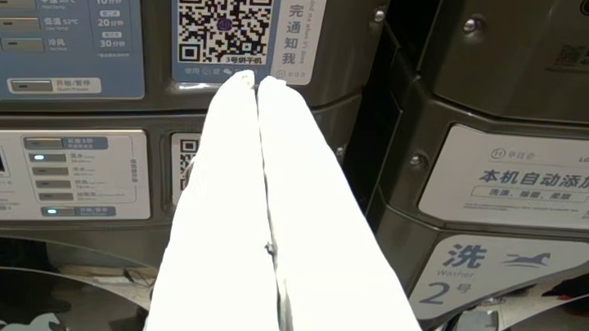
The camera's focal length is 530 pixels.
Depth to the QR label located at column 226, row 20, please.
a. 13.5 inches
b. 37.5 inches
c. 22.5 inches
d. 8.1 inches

a

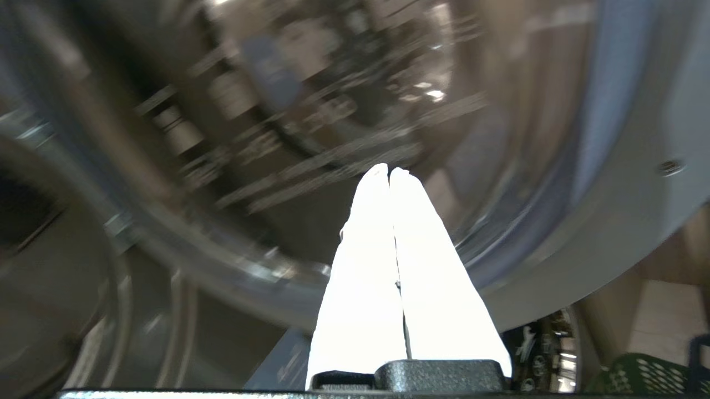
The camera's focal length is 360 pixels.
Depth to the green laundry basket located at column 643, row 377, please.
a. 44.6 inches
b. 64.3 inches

a

